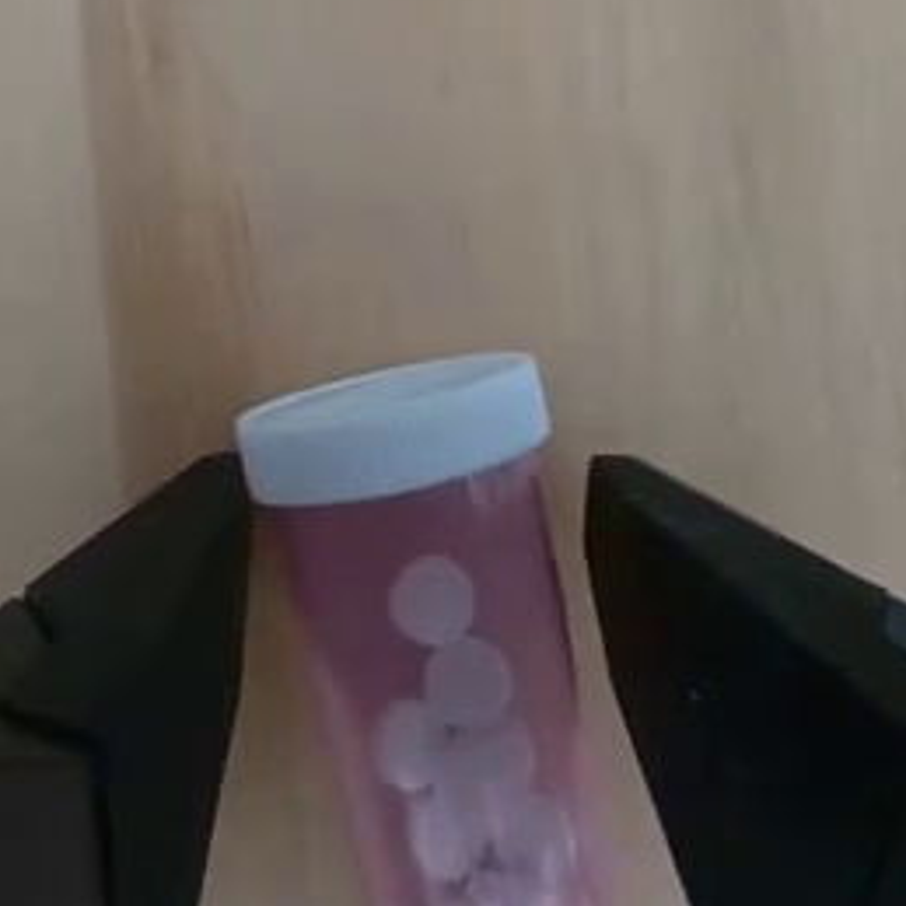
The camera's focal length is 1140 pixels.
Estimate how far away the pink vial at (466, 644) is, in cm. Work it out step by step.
Real span ≈ 2.3 cm
Edge pixels: (317, 660), (564, 635)
Span in the image = sqrt((564 - 317)^2 + (660 - 635)^2) = 248 px
Depth = focal length * real span / span in the image = 1140 * 2.3 / 248 = 10.6 cm
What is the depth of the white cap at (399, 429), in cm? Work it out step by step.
Real span ≈ 2.7 cm
Edge pixels: (247, 468), (545, 393)
Span in the image = sqrt((545 - 247)^2 + (468 - 393)^2) = 307 px
Depth = focal length * real span / span in the image = 1140 * 2.7 / 307 = 10.0 cm
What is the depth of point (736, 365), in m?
0.116
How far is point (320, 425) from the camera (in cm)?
9.7
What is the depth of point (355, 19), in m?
0.113
